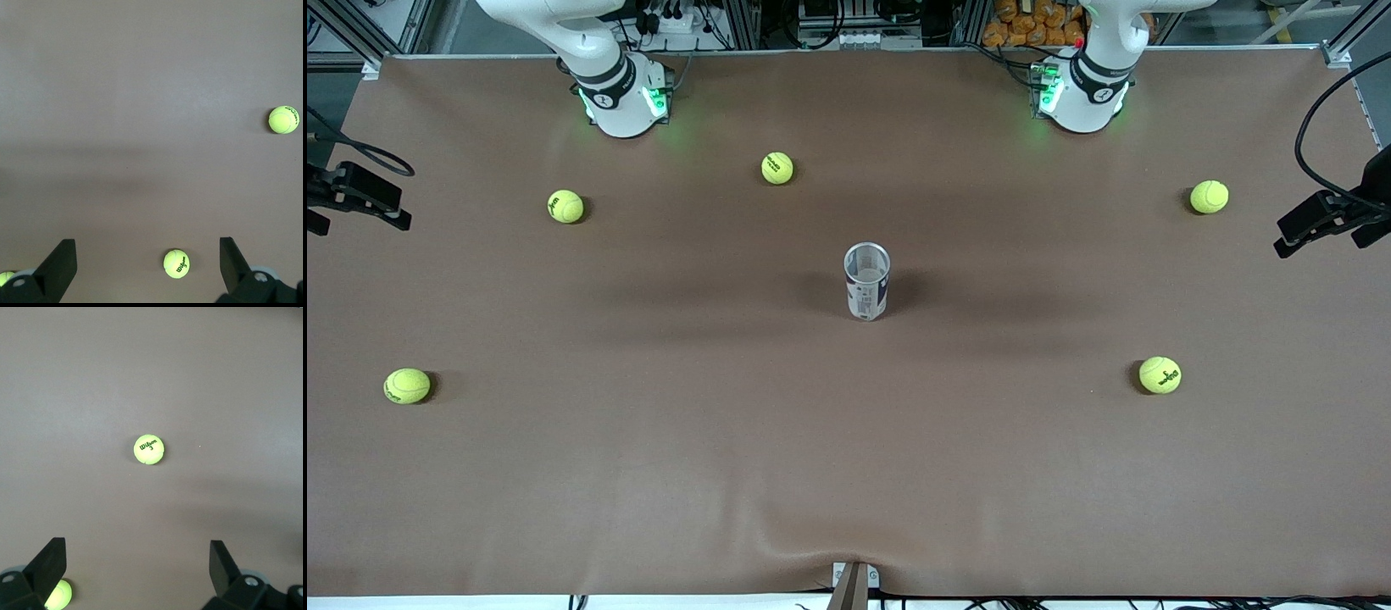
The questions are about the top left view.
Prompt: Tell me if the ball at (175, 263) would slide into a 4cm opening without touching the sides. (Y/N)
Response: N

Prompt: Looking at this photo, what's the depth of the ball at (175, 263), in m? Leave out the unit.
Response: 0.609

